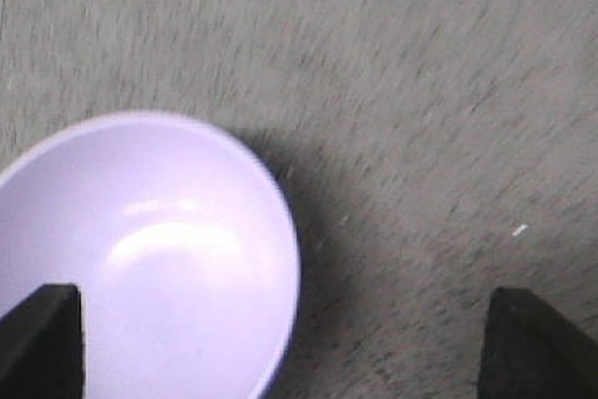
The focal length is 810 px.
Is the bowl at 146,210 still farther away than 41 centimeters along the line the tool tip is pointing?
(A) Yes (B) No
(B)
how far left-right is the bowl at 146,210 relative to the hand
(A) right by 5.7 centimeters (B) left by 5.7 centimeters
(B)
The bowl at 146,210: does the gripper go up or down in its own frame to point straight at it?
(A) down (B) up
(A)
